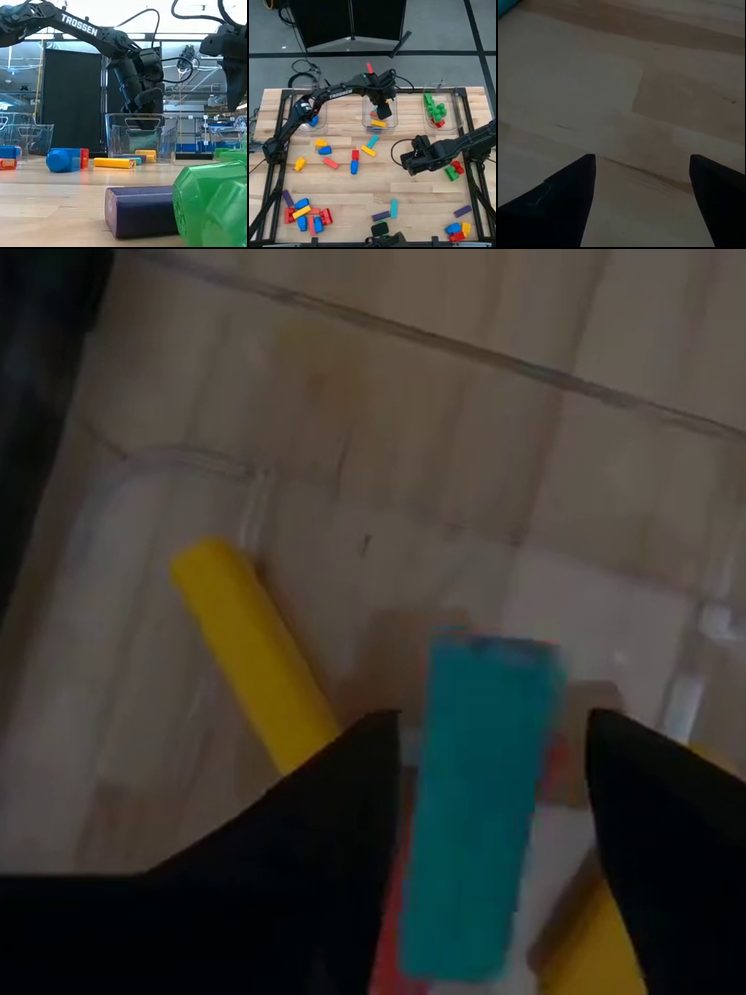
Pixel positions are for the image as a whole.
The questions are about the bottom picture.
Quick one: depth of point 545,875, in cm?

17.5 cm.

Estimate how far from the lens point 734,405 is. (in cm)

17.6 cm.

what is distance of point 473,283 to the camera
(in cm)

18.3 cm.

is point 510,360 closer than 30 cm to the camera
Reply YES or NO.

YES.

